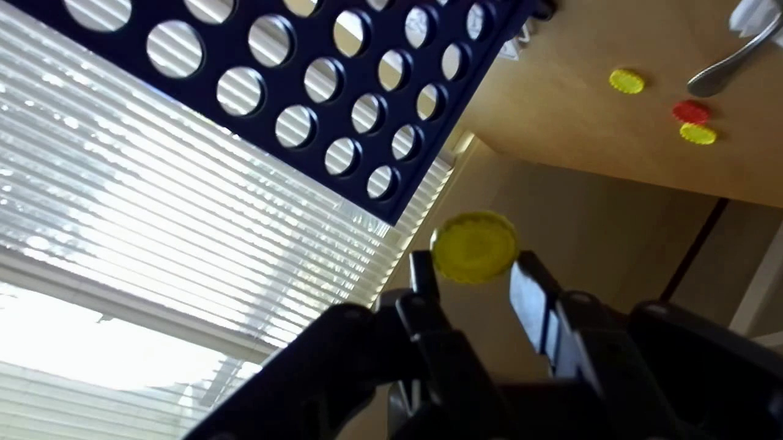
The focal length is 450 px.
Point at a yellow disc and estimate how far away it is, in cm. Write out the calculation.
Pixel: (475, 246)
Opposite edges: (432, 256), (518, 238)
Size in pixels = sqrt((518 - 432)^2 + (256 - 238)^2) = 88 px
Actual size: about 3.0 cm
Distance from the camera = focal length * actual size / size in pixels = 450 * 3.0 / 88 = 15.3 cm
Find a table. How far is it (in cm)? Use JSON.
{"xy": [568, 110], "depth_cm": 59.4}
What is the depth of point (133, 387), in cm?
87.7
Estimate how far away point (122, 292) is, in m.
0.803
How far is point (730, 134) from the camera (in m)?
0.440
